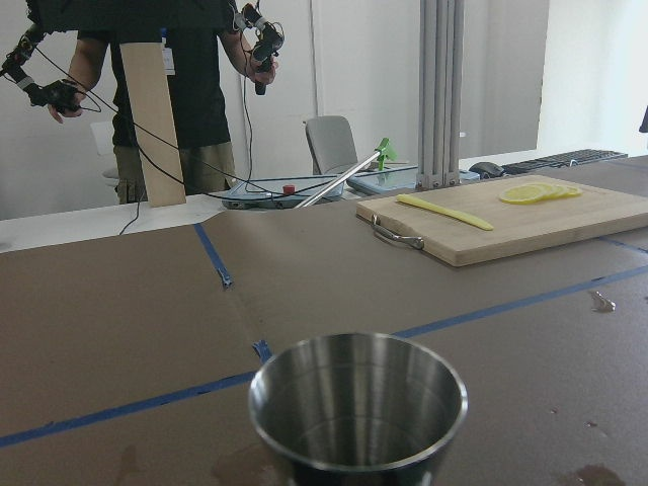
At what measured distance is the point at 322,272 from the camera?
1.557ft

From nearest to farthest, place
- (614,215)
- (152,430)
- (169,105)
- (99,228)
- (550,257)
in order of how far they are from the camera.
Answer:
(152,430) → (550,257) → (614,215) → (99,228) → (169,105)

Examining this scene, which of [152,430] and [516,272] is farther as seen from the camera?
[516,272]

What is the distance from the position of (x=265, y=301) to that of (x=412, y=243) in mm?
187

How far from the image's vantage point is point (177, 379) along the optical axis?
0.32 meters

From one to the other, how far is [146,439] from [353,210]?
47.7 centimetres

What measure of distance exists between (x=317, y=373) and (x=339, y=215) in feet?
1.51

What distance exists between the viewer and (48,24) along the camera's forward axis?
1034 millimetres

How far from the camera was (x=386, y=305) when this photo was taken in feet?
1.31

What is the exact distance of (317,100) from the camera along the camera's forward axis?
2629mm

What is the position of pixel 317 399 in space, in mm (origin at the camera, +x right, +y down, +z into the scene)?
(-3, 72, 220)

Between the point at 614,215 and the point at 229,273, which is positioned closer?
the point at 229,273

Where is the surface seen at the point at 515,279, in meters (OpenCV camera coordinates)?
(0.176, 0.031, 0.432)

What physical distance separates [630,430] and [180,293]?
1.196 feet

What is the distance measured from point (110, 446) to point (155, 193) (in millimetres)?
1023

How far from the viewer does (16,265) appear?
1.802 ft

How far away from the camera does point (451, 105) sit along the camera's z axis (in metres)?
0.72

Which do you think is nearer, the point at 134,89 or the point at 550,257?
the point at 550,257

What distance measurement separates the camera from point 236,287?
0.46 meters

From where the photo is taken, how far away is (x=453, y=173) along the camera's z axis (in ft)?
2.50

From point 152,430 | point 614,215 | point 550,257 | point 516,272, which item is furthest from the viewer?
point 614,215

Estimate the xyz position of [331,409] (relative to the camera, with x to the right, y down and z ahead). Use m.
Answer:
(0.003, 0.077, 0.222)

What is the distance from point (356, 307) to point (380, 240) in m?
0.17
